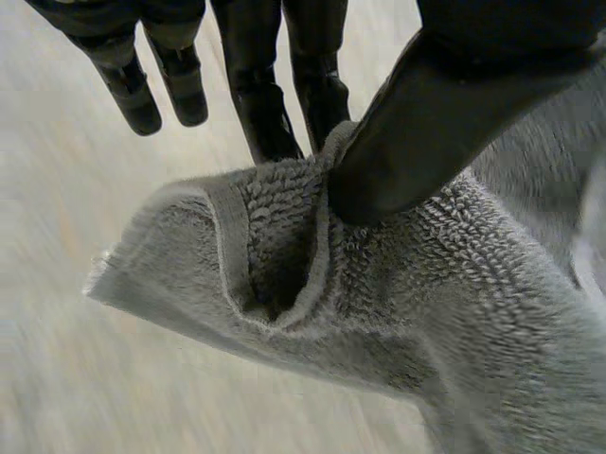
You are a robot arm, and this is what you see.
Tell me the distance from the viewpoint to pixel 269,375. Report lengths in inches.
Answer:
Roughly 24.3 inches.
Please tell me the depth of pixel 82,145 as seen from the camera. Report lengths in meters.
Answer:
Somewhere near 0.629 meters.
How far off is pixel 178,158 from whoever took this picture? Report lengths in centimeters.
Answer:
Close to 66.0 centimeters.
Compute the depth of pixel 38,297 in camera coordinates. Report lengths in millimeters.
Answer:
Estimated at 573 millimeters.
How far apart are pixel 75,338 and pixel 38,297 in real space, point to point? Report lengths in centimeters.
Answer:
It comes to 8.6 centimeters.
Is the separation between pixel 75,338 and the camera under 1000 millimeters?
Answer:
Yes.
